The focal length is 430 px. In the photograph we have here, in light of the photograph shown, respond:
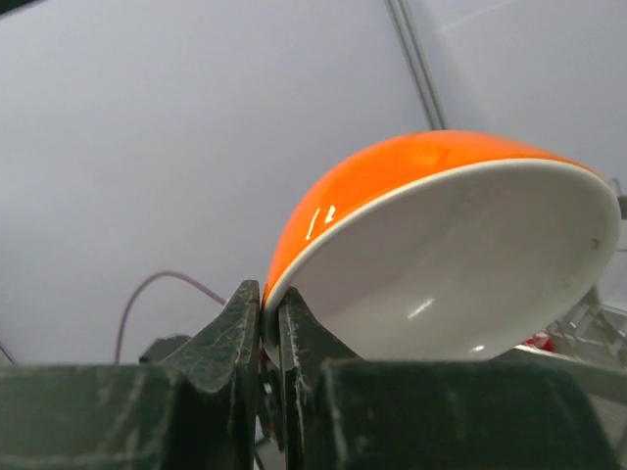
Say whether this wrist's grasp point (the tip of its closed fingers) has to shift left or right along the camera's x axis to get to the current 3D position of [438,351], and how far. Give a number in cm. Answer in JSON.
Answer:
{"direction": "right", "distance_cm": 7.0}

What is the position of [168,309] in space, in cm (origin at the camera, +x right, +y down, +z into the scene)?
(-28.6, 14.7, 80.8)

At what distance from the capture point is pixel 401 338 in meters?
0.191

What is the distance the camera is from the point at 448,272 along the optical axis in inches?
7.53

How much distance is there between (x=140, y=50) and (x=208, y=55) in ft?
0.387

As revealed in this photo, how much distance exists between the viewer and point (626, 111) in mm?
643

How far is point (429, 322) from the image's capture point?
19.4cm

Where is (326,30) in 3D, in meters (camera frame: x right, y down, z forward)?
(0.025, -0.404, 0.844)

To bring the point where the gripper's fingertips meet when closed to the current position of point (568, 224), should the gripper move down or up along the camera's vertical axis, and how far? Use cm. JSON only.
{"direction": "up", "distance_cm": 2.4}

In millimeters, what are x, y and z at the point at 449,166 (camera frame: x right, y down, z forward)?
(36, -18, 117)

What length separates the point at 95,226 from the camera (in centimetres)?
72.7

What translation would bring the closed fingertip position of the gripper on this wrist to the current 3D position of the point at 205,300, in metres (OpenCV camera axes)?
(-0.204, 0.112, 0.691)

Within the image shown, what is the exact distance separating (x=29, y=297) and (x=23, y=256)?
7.5 cm

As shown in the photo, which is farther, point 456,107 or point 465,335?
point 456,107

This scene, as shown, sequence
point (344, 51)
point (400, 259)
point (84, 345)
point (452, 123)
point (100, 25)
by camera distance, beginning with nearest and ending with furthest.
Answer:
point (400, 259)
point (100, 25)
point (84, 345)
point (344, 51)
point (452, 123)

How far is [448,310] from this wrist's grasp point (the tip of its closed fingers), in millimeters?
89

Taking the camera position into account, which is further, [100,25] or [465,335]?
[100,25]

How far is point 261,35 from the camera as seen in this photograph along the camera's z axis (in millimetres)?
793

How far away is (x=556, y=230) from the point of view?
0.161 meters

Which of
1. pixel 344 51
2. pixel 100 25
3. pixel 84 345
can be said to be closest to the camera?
pixel 100 25

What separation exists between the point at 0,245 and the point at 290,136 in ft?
1.833

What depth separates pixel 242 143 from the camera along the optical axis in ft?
2.667

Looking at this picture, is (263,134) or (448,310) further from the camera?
(263,134)

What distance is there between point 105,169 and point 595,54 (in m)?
0.788

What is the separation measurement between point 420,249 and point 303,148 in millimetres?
707

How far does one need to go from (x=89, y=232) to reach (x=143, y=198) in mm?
112

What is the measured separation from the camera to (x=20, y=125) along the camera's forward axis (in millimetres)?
654
